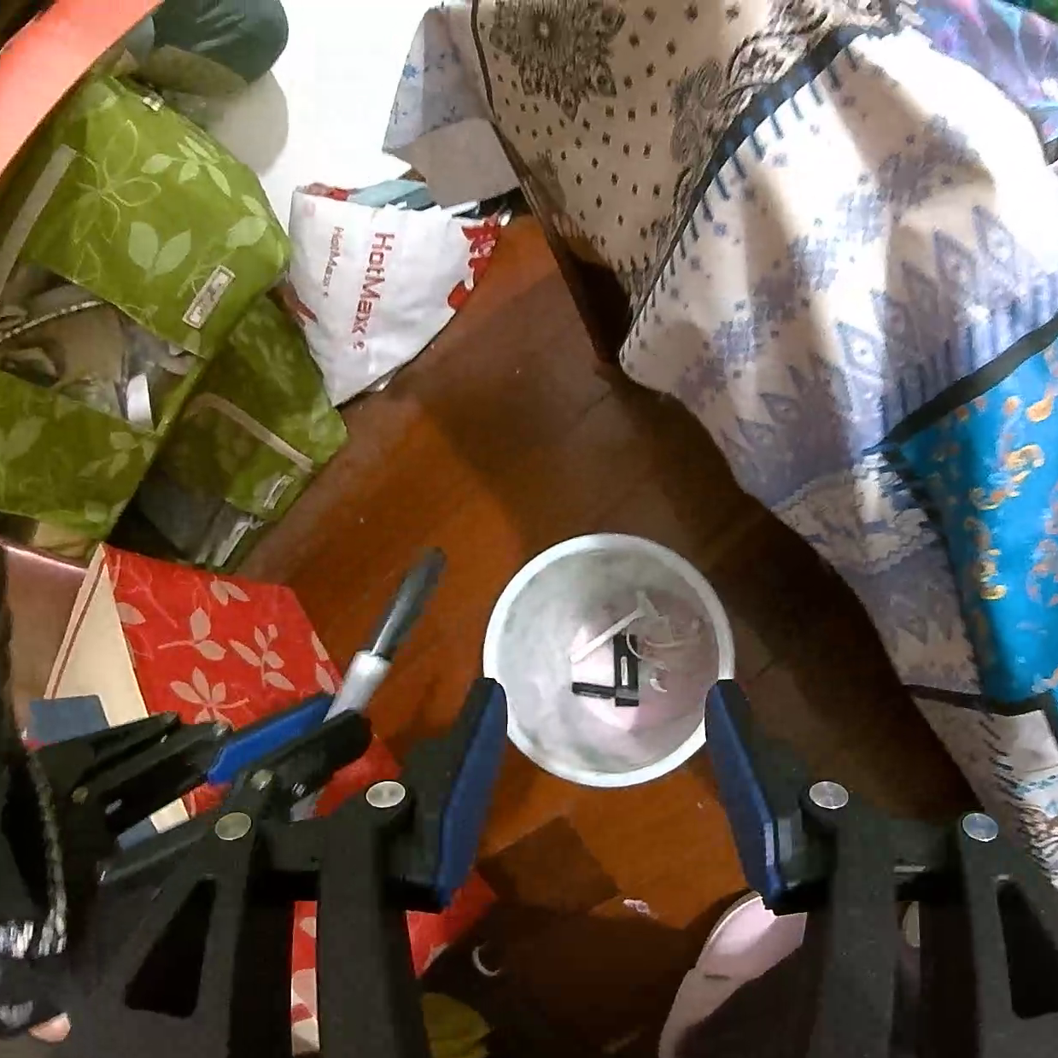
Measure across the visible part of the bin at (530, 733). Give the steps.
Physical size ≈ 18.5 cm
Edges: (553, 774), (657, 544)
Size in pixels = sqrt((657 - 553)^2 + (774 - 544)^2) = 252 px
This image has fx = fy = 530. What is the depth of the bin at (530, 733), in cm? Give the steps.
Distance from the camera = focal length * physical size / size in pixels = 530 * 18.5 / 252 = 38.9 cm
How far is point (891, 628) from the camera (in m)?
0.218
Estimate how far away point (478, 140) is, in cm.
29.6
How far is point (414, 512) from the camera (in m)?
0.649
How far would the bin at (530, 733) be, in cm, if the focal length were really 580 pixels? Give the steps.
Distance from the camera = focal length * physical size / size in pixels = 580 * 18.5 / 252 = 42.6 cm
